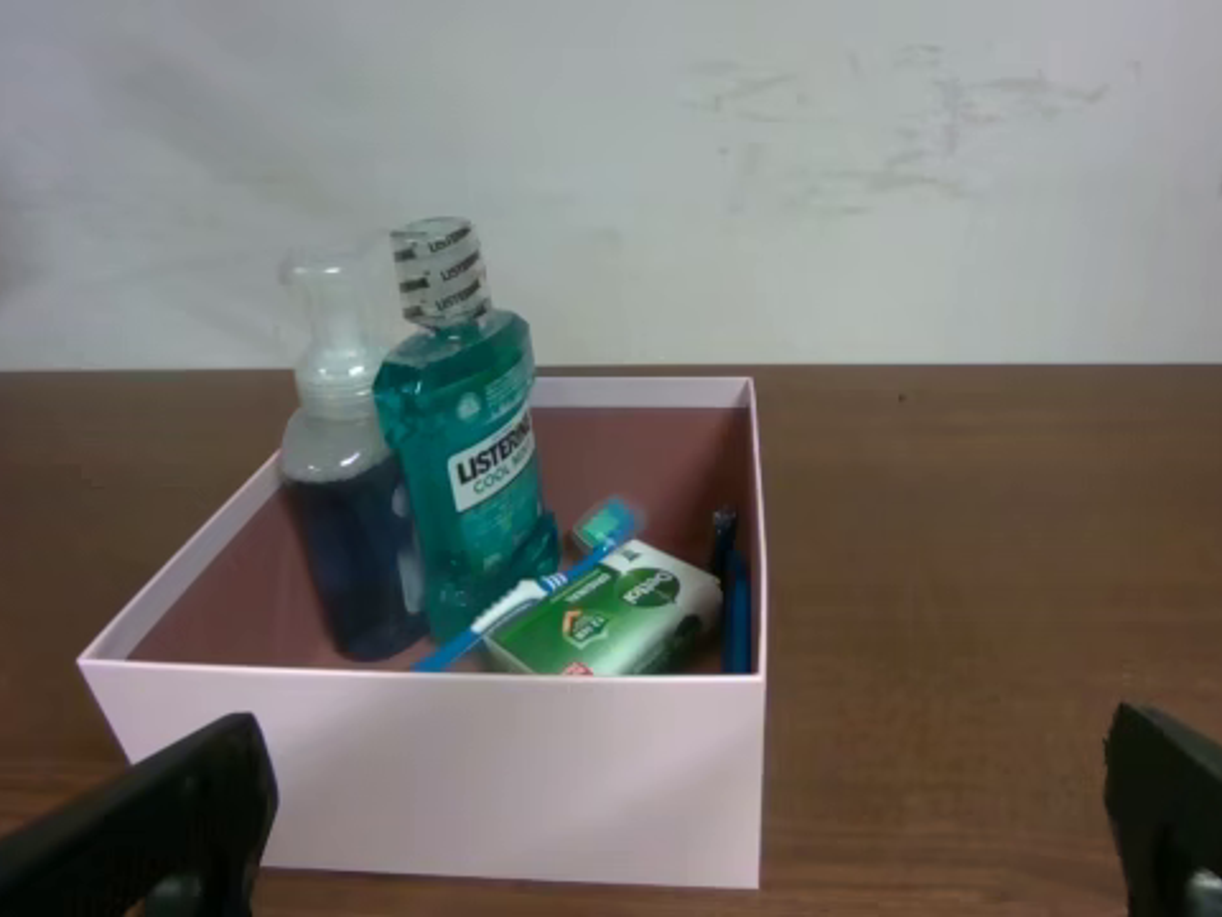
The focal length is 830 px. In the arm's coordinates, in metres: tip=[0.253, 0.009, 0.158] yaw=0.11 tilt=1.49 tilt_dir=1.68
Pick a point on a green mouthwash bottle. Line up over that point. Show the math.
Green mouthwash bottle: pixel (456, 373)
Spot straight below the gripper: below the image
Gap right in the image ≈ -0.079 m
Gap up in the image ≈ 0.211 m
Image right, in the arm's axes = (cos(yaw), sin(yaw)) = (cos(0.11), sin(0.11)) = (0.994, 0.110)
Image up, in the arm's axes = (-sin(yaw), cos(yaw)) = (-0.110, 0.994)
Move = gap right × image right + gap up × image up = -0.079 × (0.994, 0.110) + 0.211 × (-0.110, 0.994) = (-0.102, 0.201) m
Goal = tip + move = (0.253, 0.009) + (-0.102, 0.201) = (0.151, 0.210) m
Length of the move = √((-0.102)² + 0.201²) = 0.225 m
Already lined up (within 0.02 m)? 0.225 ≥ 0.02, so no
